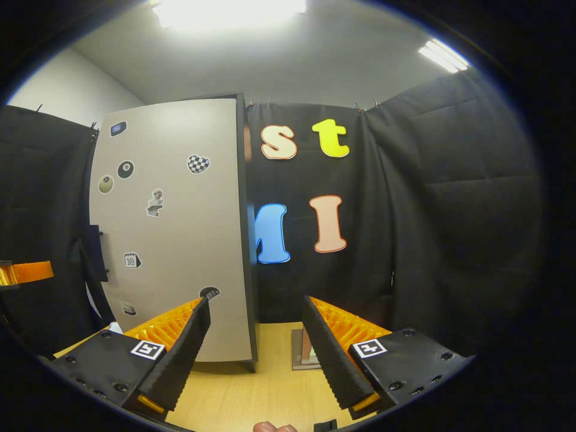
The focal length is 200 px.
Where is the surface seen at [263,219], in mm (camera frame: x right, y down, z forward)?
(-118, 18, 926)

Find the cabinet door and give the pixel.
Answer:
(170, 228)

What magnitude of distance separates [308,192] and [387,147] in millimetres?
597

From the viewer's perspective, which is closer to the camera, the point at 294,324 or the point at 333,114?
the point at 294,324

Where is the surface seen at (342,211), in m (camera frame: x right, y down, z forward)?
(0.296, -0.028, 1.010)

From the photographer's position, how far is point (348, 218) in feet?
3.302

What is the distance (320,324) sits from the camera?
106 mm

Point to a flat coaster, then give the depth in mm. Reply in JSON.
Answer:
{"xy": [303, 354], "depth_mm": 465}

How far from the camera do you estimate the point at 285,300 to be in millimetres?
899

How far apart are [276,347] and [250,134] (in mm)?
1182

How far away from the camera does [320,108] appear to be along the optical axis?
113.9 cm

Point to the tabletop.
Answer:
(242, 396)

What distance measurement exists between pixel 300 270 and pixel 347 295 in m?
0.327

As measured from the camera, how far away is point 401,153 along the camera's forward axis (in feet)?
2.927

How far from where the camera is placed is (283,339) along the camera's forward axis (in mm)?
607

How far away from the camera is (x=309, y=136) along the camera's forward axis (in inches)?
42.14

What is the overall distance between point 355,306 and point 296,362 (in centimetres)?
58.7

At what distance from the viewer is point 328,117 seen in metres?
1.124

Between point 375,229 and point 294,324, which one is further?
point 375,229

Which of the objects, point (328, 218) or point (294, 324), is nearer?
point (294, 324)
